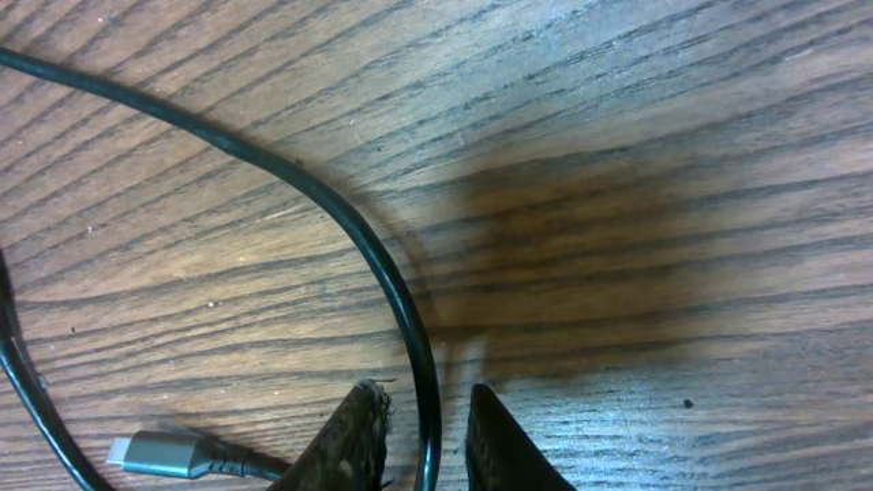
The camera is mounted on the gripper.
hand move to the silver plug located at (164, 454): 0.08 m left, then 0.04 m down, then 0.02 m forward
